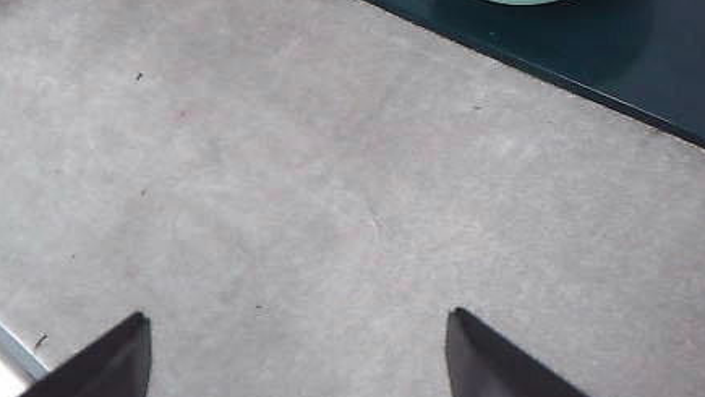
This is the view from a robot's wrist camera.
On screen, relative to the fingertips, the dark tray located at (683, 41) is higher.
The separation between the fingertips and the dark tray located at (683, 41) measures 29 cm.
